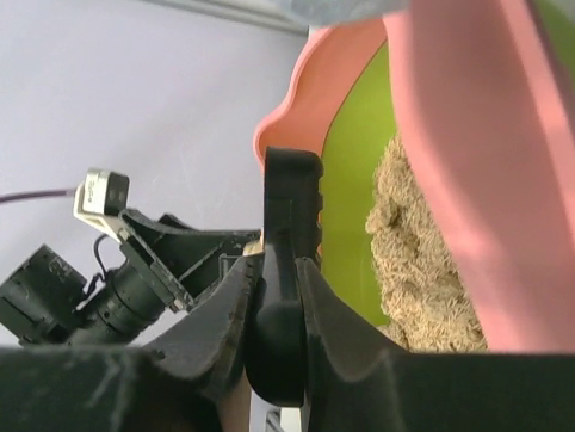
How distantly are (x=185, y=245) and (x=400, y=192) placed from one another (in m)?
0.19

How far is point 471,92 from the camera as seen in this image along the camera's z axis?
21.6 centimetres

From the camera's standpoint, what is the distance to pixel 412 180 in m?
0.39

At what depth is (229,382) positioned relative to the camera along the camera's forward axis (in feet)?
0.21

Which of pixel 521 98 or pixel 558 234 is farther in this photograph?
pixel 521 98

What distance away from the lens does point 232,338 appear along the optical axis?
0.273ft

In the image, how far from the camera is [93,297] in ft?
1.35

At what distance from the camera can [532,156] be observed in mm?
204

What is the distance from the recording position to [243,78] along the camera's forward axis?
868mm

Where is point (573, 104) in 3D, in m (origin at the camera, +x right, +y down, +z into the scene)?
(0.127, -0.050, 0.206)

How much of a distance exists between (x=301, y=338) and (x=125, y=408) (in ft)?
0.22

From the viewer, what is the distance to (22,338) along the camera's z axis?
39.5 centimetres

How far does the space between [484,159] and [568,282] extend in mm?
59

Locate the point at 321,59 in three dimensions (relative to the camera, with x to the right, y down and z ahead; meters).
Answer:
(0.027, -0.124, 0.365)

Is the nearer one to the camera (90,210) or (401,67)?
(401,67)

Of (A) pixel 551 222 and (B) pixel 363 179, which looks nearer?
(A) pixel 551 222

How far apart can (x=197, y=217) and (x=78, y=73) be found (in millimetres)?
315

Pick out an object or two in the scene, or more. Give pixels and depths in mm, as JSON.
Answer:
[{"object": "scoop handle", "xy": [288, 192], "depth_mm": 201}]
